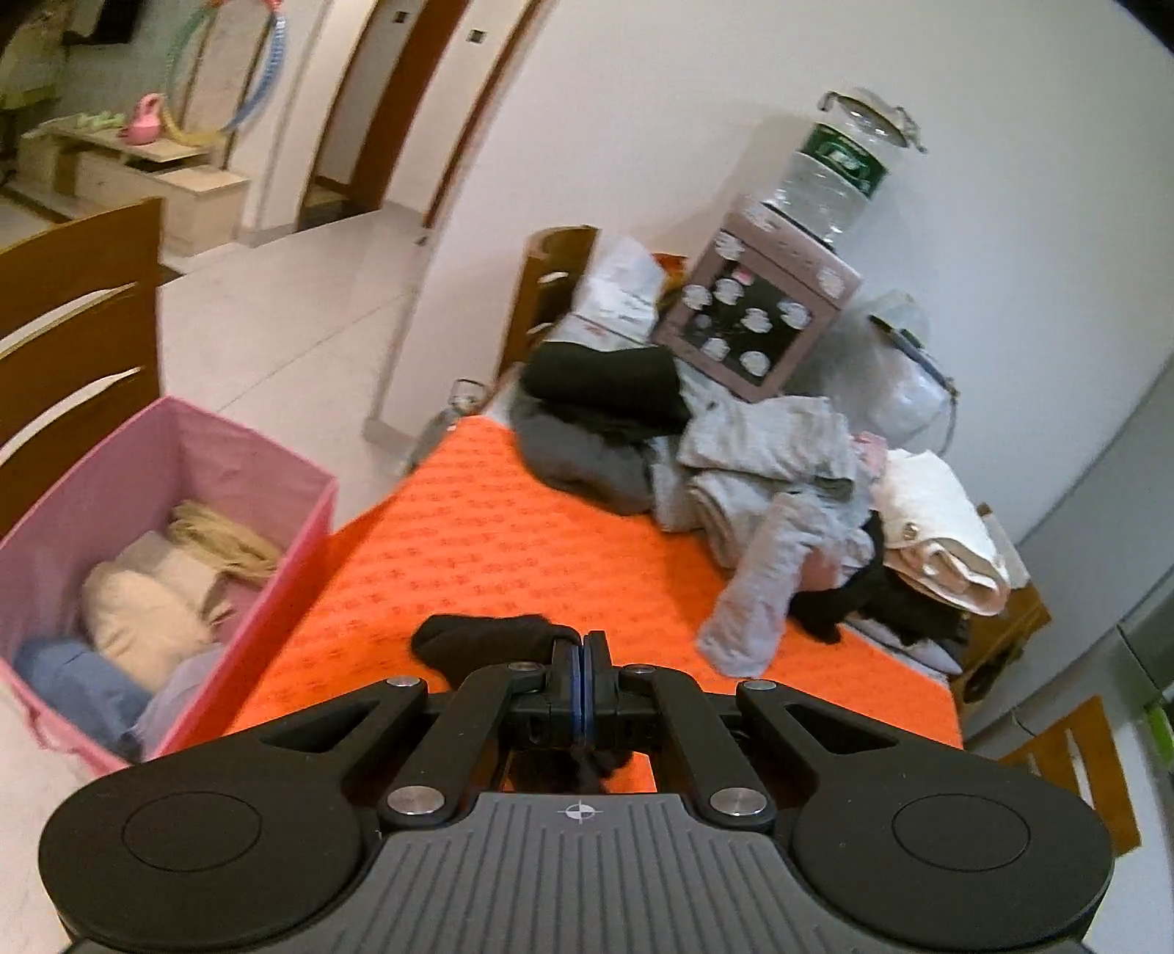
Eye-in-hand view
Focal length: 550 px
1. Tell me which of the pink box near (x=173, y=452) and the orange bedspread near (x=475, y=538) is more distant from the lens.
My answer is the pink box.
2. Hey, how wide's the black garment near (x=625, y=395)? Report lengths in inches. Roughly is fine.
4 inches wide.
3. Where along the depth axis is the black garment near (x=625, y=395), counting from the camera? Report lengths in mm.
Estimated at 556 millimetres.
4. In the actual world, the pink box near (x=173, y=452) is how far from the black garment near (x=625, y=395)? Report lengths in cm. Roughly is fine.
About 61 centimetres, straight-line.
